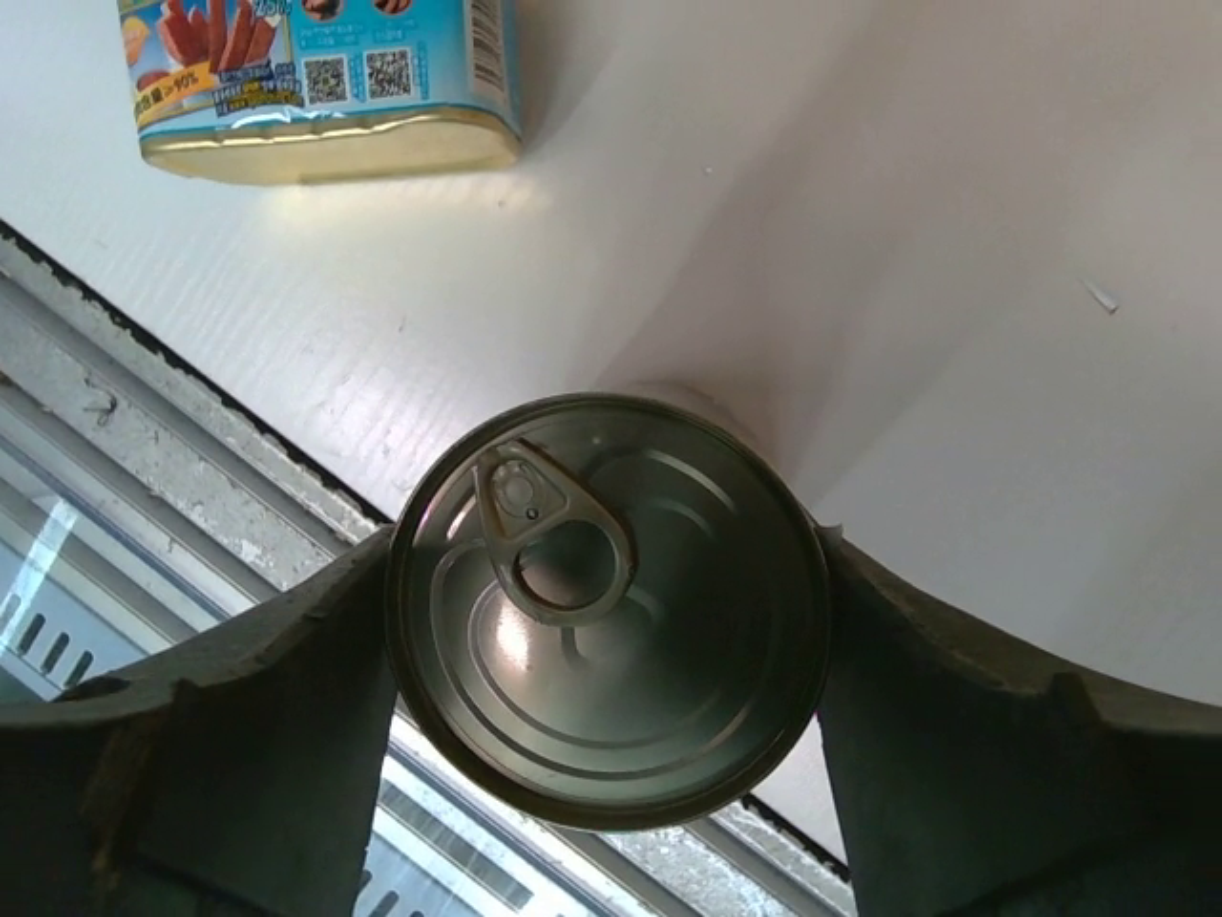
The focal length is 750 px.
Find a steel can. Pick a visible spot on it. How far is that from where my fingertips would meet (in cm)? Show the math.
Where the fingertips would meet: pixel (607, 542), depth ~ 14.9 cm
Steel can: pixel (608, 616), depth ~ 12.3 cm
Ahead = object depth - fingertip depth = 12.3 - 14.9 = -2.6 cm
Right of the fingertips ~ 0.0 cm
Down from the fingertips ~ 0.9 cm
Distance = sqrt(ahead**2 + right**2 + down**2) = sqrt((-2.6)**2 + 0.0**2 + 0.9**2) = 2.8 cm
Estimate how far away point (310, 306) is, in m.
0.23
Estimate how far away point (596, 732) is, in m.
0.12
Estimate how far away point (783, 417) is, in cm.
22.0
